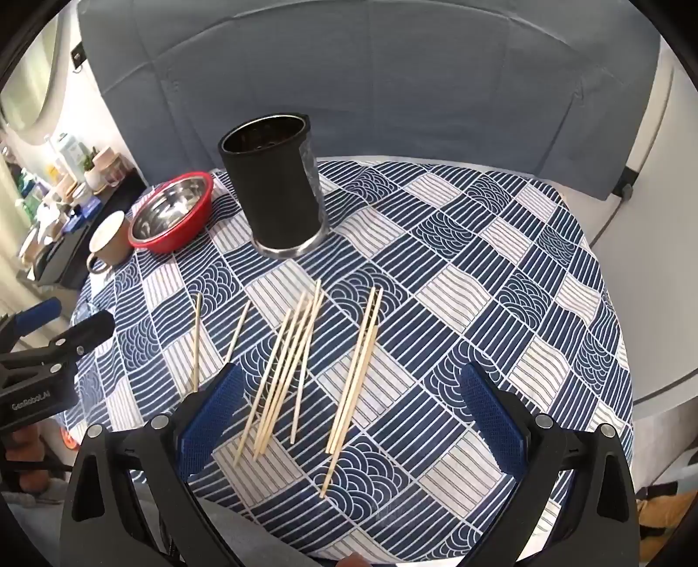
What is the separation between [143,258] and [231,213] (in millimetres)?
193

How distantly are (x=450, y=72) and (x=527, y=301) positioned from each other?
36.7cm

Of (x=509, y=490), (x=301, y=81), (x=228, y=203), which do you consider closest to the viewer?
(x=509, y=490)

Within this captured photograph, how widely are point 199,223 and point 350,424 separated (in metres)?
0.37

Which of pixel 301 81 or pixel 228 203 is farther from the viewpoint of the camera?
pixel 228 203

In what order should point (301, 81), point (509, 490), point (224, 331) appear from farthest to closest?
point (301, 81) → point (224, 331) → point (509, 490)

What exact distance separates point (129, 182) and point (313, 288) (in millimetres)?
598

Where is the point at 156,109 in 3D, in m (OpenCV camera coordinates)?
(-0.394, -0.373, 0.352)

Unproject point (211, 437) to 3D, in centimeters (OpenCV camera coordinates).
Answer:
(-5.0, 5.4, 7.8)

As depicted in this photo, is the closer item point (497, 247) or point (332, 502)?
point (332, 502)

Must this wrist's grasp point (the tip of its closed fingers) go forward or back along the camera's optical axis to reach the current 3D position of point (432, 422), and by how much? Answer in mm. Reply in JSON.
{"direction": "forward", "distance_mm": 109}

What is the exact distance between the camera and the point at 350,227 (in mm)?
378

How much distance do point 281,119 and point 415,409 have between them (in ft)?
1.20

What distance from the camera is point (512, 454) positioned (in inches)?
2.44

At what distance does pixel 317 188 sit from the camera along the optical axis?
31.4 cm

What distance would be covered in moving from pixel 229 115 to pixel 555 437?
0.58 metres

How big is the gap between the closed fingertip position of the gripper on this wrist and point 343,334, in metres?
0.17

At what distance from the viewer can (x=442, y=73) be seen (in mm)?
301

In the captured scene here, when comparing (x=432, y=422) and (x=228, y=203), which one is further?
(x=228, y=203)

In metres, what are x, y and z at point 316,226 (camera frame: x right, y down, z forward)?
(-0.042, -0.085, 0.351)

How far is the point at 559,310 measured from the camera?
0.944 ft

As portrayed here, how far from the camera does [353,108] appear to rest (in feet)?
1.26

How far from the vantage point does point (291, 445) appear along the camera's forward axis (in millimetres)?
235

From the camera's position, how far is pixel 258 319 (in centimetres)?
31.4

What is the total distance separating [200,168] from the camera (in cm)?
49.8

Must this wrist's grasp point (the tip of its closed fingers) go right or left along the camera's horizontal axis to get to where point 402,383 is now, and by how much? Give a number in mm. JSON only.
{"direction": "right", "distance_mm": 55}

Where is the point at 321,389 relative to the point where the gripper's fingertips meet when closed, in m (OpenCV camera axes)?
(-0.028, 0.067, 0.136)
